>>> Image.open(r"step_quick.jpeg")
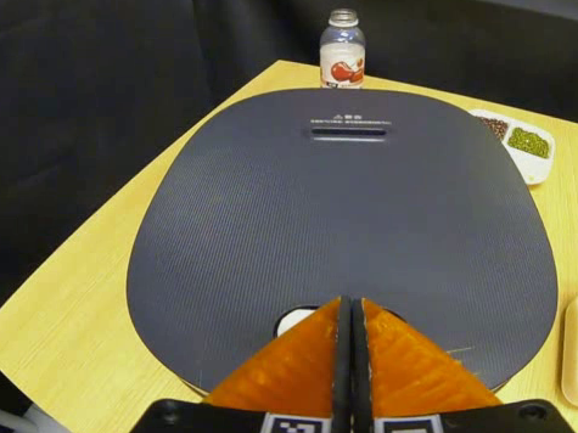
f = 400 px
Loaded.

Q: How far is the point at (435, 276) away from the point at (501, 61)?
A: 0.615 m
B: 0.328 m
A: A: 0.615 m
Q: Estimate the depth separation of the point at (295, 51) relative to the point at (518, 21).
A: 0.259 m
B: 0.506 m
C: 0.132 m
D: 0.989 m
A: A: 0.259 m
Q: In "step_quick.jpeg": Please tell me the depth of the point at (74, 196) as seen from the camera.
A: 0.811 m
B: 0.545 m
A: A: 0.811 m
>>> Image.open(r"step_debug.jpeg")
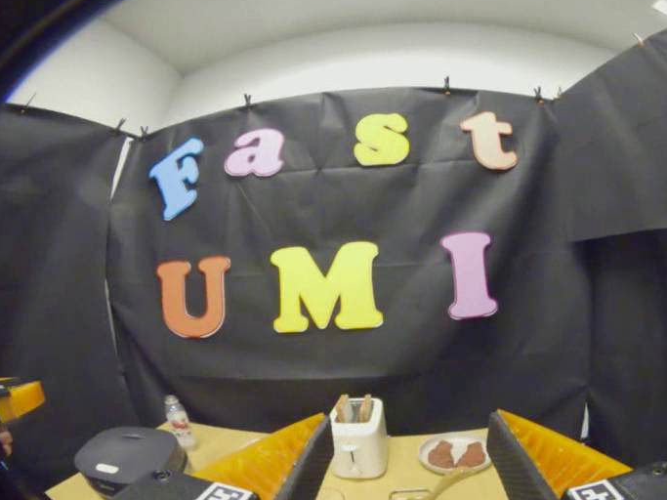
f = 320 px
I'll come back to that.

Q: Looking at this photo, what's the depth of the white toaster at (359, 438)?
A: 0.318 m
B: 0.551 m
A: B: 0.551 m
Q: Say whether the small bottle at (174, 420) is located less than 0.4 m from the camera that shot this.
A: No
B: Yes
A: A: No
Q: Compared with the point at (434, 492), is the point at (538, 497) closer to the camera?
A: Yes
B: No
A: A: Yes
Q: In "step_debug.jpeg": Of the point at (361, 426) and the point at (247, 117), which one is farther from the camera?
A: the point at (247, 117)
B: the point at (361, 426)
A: A: the point at (247, 117)
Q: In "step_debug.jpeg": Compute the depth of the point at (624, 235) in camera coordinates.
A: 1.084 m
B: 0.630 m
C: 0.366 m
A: B: 0.630 m
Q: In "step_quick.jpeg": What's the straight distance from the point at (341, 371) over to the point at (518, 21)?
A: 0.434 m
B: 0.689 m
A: B: 0.689 m
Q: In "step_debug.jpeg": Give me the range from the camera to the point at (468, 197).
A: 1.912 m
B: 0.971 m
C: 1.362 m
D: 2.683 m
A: B: 0.971 m
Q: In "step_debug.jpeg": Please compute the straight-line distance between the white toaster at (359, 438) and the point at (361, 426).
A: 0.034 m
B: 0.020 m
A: A: 0.034 m
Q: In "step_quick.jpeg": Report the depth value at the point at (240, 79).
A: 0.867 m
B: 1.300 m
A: A: 0.867 m
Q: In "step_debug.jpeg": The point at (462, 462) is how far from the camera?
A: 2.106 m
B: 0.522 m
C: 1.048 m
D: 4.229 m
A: B: 0.522 m
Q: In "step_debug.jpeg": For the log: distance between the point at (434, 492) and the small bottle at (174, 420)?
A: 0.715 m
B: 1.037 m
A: A: 0.715 m
